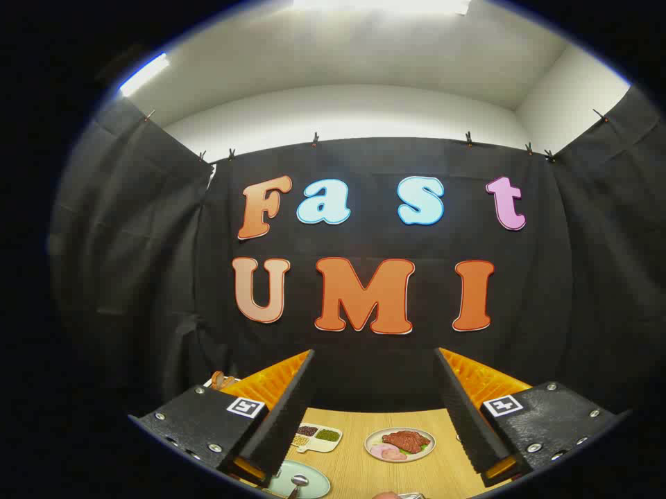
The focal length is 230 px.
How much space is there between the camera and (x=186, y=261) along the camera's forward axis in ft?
3.494

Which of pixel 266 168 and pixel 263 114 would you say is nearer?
pixel 266 168

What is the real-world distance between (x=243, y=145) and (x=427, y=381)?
5.656 feet

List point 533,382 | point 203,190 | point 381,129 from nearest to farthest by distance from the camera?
point 533,382 → point 381,129 → point 203,190

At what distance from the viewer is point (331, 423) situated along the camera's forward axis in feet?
1.865

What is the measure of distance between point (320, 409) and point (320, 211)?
0.928m

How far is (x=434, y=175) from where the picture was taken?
0.847 meters

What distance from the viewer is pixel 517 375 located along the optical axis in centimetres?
57.1

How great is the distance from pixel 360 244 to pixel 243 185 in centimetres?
74.0

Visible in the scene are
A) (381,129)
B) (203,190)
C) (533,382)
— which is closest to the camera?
(533,382)

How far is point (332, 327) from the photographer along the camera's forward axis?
81.3 centimetres

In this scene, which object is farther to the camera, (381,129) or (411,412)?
(381,129)

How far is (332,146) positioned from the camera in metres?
1.007

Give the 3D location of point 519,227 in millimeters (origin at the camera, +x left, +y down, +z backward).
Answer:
(-766, -118, -709)

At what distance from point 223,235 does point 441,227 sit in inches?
39.79

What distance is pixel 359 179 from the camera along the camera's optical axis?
3.029 feet

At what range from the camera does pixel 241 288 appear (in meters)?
0.972

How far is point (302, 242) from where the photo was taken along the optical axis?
0.928 metres

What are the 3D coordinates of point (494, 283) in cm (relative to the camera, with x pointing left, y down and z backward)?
(-60.7, 14.8, -69.5)

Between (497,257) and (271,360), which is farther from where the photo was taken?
(271,360)

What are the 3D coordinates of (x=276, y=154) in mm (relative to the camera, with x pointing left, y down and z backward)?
(324, -577, -1096)

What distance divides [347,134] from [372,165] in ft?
1.202

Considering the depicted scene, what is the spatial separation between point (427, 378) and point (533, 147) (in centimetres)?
177.3
